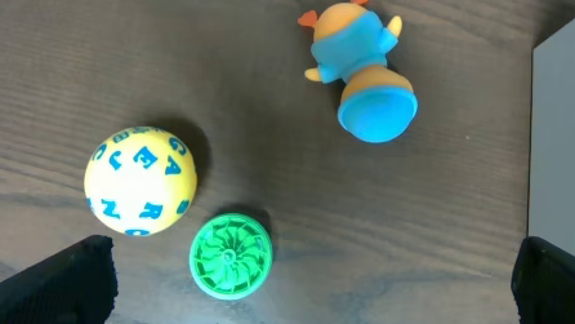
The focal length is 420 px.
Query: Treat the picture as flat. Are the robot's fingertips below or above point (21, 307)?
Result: above
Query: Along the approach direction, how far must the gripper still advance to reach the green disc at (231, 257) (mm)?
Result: approx. 121mm
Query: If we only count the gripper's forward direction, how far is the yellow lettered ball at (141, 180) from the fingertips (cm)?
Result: approx. 12.3cm
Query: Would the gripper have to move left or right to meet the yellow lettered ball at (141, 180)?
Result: left
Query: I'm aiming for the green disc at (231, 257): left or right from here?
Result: left
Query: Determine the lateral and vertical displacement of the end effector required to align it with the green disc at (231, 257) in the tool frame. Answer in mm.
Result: 47mm left / 122mm down
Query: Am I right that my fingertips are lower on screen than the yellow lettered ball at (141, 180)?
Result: yes
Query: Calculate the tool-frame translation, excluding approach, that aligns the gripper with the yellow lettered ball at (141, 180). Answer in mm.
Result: 94mm left / 65mm down
